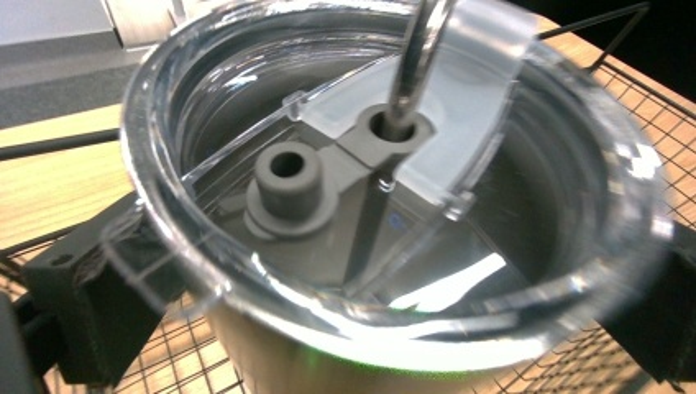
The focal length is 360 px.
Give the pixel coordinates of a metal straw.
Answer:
[419, 56]

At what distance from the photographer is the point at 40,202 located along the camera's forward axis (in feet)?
0.765

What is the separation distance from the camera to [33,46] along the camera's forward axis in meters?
1.317

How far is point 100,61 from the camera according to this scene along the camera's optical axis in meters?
1.360

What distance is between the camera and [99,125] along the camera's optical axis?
279 mm

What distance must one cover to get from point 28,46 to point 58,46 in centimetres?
9.1

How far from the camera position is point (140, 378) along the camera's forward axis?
0.176m

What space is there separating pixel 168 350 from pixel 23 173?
175mm

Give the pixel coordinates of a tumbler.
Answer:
(271,352)

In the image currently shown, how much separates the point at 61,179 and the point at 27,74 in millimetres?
1469

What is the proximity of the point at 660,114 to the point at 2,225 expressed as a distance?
0.558m

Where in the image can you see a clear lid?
[394, 164]

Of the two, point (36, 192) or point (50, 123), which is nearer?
point (36, 192)

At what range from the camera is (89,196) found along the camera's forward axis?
0.240 meters

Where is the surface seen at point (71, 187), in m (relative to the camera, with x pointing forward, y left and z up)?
(0.242, 0.190, 0.006)

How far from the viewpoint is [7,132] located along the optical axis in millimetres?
267

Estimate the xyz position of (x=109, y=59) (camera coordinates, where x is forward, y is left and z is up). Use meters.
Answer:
(1.374, 0.929, 0.534)

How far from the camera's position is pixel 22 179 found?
243 mm
